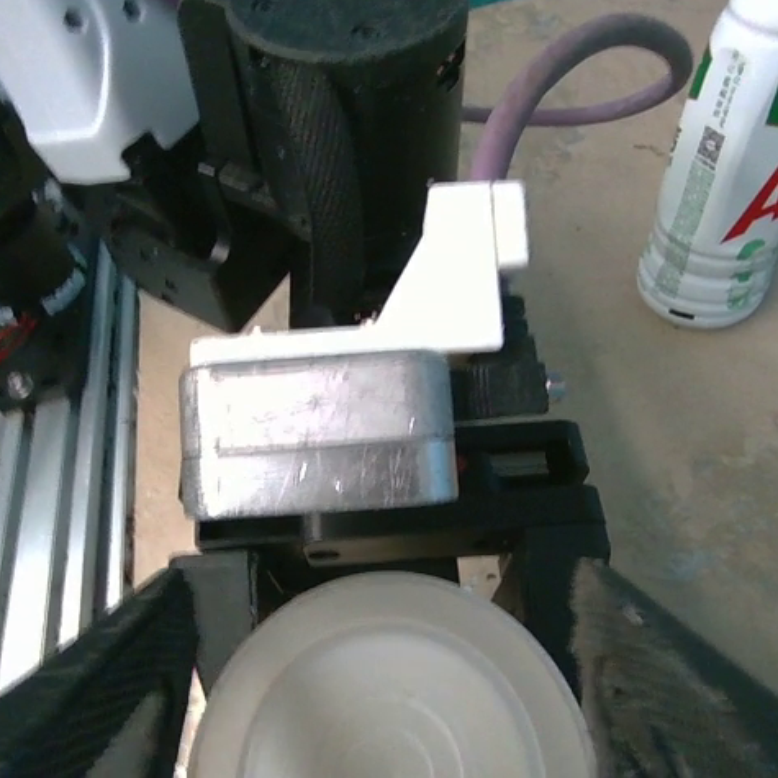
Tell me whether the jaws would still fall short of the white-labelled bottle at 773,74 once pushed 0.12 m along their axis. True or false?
true
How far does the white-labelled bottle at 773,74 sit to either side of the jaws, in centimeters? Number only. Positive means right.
14.7
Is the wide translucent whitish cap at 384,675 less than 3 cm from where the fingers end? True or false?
true
